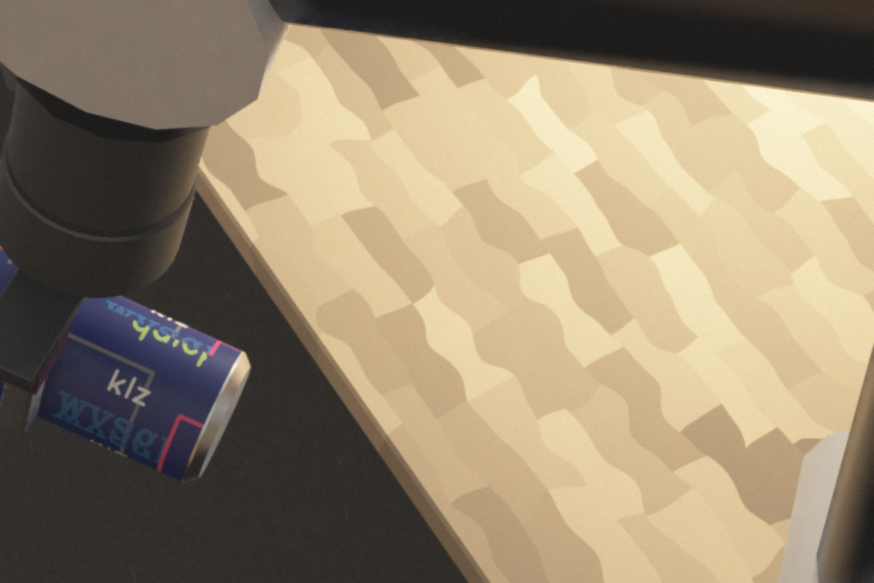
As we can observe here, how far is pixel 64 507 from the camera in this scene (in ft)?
5.38

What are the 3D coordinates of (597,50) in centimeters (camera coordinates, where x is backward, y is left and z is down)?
(-39.7, -3.6, -5.5)

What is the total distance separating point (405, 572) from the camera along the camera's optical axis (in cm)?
160.5

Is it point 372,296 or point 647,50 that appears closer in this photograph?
point 647,50

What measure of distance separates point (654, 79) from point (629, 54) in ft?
1.93

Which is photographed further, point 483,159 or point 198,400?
point 483,159

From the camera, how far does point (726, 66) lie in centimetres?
38.2

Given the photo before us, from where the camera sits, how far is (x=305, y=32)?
3.248ft

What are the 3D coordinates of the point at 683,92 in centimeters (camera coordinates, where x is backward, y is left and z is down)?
(-96.8, -13.6, -11.0)

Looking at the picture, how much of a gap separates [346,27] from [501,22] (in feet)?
0.17

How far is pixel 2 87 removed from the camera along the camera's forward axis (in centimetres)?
190.1

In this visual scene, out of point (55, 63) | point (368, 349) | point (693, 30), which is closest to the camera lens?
point (693, 30)

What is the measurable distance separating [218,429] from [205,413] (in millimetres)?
12

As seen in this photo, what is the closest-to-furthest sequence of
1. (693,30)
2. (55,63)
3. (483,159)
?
(693,30)
(55,63)
(483,159)

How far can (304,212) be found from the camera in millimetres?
925

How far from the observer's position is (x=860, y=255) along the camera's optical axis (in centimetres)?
91.1

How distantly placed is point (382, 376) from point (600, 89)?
0.22 metres

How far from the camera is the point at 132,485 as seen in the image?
1.65 meters

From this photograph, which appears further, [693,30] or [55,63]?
[55,63]

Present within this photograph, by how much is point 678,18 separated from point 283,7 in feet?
0.36

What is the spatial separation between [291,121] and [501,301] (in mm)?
160

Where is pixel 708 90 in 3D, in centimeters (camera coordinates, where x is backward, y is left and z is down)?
(-96.8, -15.0, -11.1)

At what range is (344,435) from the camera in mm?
1679
